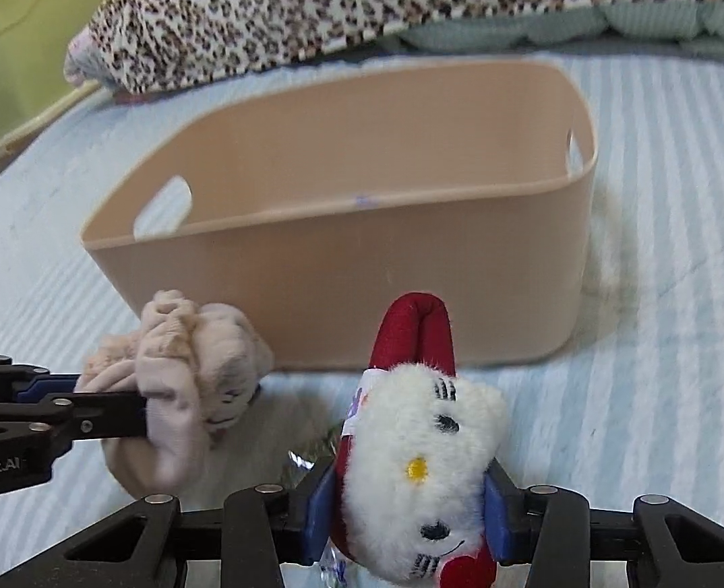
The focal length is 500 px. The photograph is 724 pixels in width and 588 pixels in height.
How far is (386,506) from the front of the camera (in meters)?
0.11

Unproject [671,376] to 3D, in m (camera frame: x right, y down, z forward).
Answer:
(0.163, 0.040, 0.227)

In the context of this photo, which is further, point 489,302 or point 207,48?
point 207,48

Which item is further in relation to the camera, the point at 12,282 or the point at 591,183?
the point at 12,282

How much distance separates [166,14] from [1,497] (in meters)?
0.83

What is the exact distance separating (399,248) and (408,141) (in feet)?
0.65

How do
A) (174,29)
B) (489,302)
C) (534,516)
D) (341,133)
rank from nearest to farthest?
(534,516) < (489,302) < (341,133) < (174,29)

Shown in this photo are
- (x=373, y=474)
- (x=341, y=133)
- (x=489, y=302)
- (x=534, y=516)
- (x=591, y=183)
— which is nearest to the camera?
(x=534, y=516)

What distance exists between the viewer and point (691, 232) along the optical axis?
0.30 metres

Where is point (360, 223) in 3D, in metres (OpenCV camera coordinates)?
(-0.001, -0.029, 0.206)

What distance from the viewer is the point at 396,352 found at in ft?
0.50

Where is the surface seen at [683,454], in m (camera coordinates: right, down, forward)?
(0.153, 0.074, 0.196)

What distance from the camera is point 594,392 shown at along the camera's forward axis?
237mm

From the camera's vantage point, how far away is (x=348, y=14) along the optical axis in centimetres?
66.7

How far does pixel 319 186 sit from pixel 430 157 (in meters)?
0.10

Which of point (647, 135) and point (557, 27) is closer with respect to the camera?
point (647, 135)

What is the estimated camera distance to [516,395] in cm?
25.0

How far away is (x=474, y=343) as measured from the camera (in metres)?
0.25

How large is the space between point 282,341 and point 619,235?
0.23 m

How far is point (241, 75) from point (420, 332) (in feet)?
2.62

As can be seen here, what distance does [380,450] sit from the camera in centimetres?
11.5

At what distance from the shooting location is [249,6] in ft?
2.34

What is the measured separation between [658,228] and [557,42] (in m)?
0.47
